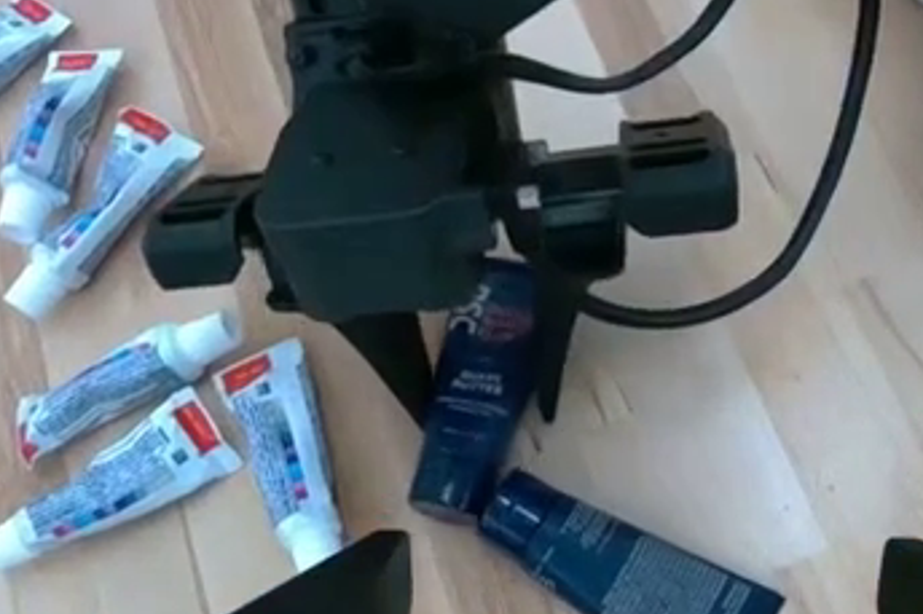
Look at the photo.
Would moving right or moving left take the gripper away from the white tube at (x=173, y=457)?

right

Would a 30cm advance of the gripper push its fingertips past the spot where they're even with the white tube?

yep

